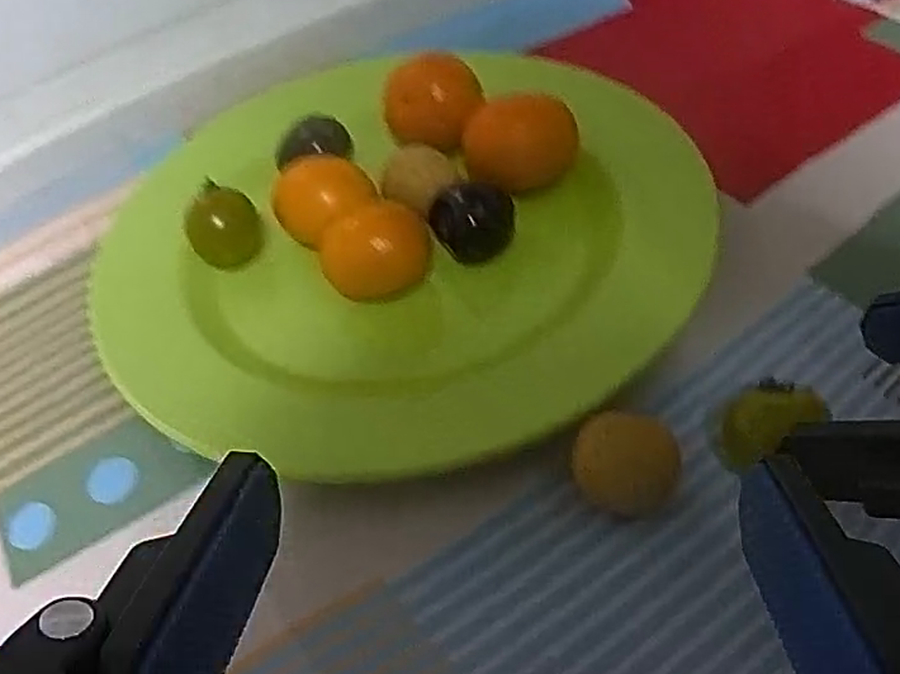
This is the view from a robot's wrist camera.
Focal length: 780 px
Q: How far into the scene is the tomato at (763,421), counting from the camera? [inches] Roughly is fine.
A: Along the camera's viewing axis, the tomato at (763,421) is 7 in out.
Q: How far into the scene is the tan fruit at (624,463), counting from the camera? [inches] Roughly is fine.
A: Along the camera's viewing axis, the tan fruit at (624,463) is 7 in out.
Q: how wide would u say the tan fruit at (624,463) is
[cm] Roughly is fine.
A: To grasp the tan fruit at (624,463), the gripper must open about 3 cm.
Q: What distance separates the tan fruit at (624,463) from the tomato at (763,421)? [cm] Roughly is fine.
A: Between the tan fruit at (624,463) and the tomato at (763,421), the distance is 4 cm.
